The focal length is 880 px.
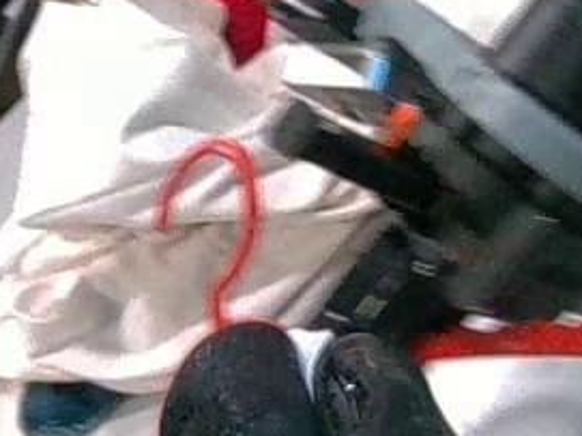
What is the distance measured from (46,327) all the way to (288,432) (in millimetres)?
422

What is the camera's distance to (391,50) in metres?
0.229

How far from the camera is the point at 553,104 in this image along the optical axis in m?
0.208

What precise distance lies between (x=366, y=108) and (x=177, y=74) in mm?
191

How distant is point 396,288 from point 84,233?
289mm

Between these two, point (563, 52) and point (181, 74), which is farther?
point (181, 74)

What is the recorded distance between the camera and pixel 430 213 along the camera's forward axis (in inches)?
9.16

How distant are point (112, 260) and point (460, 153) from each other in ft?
0.992

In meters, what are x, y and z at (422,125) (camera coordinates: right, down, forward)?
(0.032, -0.022, 0.223)

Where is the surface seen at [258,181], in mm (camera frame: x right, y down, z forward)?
(-15, -16, 405)

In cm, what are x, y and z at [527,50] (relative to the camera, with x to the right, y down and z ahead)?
(5.5, -3.9, 21.3)

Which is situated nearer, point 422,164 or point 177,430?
point 177,430

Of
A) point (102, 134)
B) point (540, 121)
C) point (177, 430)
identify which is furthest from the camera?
point (102, 134)

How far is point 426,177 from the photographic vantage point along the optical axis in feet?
0.748

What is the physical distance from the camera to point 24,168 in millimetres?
433

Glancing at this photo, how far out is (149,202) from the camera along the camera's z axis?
405mm

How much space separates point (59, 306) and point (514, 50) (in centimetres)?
33.8

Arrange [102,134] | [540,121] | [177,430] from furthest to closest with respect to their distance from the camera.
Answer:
[102,134], [540,121], [177,430]

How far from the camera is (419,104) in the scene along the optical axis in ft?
0.733

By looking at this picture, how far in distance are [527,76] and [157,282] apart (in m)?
0.294

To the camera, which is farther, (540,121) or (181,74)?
(181,74)

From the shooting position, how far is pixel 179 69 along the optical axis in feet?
1.340

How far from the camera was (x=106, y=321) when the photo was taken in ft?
1.586
